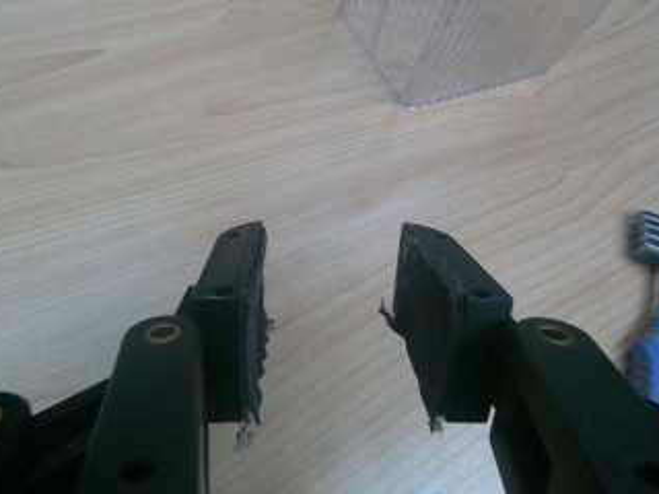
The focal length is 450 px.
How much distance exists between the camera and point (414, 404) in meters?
0.17

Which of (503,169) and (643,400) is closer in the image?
(643,400)

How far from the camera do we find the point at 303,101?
21.8 cm

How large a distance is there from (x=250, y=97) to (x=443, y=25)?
9.0 cm

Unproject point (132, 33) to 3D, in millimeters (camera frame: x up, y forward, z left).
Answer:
(107, 216, 99)

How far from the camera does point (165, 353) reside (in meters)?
0.07

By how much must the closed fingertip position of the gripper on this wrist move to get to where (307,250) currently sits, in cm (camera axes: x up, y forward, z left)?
(0.6, 7.0, 0.9)

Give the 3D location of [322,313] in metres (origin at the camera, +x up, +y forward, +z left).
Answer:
(-0.026, 0.173, 0.003)

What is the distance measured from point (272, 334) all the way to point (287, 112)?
10.8 cm

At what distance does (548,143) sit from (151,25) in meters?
0.21

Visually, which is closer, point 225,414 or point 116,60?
point 225,414

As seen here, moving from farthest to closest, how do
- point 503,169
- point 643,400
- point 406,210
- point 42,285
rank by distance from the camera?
point 503,169, point 406,210, point 42,285, point 643,400

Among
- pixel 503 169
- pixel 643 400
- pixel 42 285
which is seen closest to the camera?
pixel 643 400

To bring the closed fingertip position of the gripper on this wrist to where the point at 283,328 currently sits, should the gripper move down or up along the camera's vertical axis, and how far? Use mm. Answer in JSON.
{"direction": "down", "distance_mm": 23}

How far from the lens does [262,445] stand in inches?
5.87

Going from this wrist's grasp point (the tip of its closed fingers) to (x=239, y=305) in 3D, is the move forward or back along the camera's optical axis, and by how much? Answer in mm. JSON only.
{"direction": "back", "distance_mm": 39}

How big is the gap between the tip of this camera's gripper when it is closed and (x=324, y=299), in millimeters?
63

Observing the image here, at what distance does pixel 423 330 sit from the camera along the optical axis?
3.67 inches

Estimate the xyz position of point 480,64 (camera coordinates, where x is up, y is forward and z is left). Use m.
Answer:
(0.088, 0.222, -0.072)

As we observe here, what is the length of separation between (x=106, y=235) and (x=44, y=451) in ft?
0.41

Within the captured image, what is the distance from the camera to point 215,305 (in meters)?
0.07

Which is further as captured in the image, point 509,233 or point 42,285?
point 509,233

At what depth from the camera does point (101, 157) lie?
0.18m

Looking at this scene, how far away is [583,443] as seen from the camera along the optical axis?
0.05 metres

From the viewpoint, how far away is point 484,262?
199 millimetres

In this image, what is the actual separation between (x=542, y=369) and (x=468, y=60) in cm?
18.5

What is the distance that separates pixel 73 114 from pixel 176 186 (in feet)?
0.20
